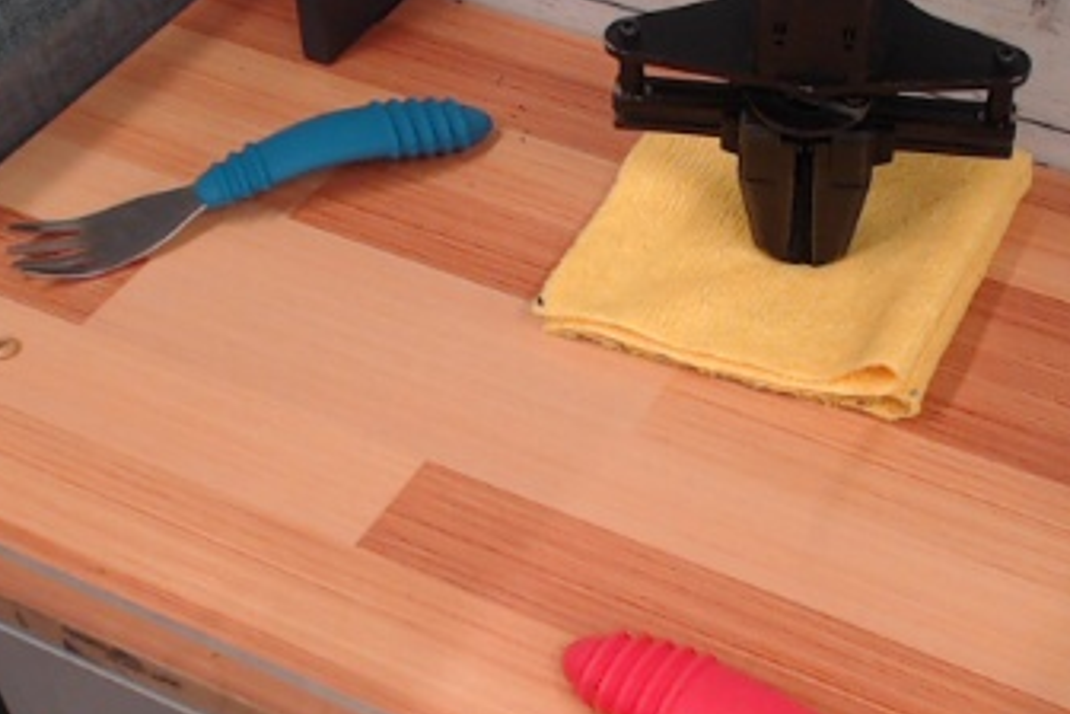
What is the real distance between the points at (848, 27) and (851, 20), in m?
0.002
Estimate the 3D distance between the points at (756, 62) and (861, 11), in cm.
3.3
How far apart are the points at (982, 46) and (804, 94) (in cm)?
4.6
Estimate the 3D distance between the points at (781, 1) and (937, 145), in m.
0.06
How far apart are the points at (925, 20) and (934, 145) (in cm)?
3.1
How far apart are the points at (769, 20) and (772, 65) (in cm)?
1.4
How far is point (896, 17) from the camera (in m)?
0.48
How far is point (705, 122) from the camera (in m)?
0.48
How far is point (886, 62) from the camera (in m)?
0.47
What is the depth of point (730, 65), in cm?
46.6
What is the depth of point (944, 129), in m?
0.48
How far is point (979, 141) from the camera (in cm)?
48.0
